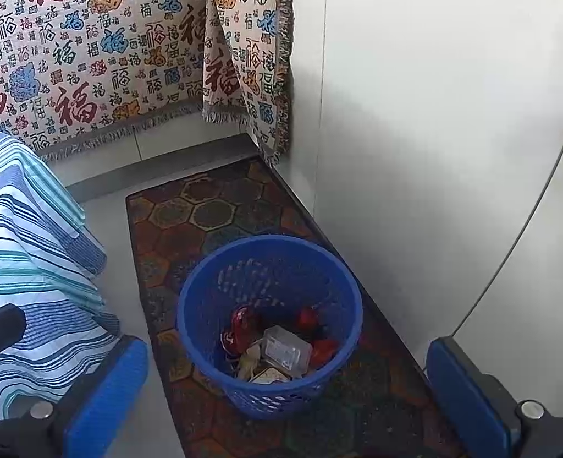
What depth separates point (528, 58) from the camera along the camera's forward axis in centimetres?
19.9

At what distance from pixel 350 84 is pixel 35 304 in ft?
1.703

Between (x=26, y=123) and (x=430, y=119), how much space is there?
0.932m

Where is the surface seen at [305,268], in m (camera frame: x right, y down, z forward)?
(0.037, 0.062, 0.527)

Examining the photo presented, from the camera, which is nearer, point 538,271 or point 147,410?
point 538,271

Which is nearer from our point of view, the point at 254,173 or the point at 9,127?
the point at 9,127

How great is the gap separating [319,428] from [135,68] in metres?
0.916

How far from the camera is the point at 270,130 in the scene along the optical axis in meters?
0.731

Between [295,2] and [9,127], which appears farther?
[9,127]

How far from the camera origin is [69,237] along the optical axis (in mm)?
503

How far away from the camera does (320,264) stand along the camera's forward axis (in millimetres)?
503

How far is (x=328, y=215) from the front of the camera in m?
0.676

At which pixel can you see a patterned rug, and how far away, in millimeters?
[204, 208], 934 millimeters

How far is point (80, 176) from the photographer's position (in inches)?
35.01

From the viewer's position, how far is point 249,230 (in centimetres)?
87.5

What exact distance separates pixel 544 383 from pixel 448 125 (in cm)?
30.3

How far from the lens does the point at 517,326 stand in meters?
0.287

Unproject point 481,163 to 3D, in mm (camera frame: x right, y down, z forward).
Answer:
(201, -66, 293)
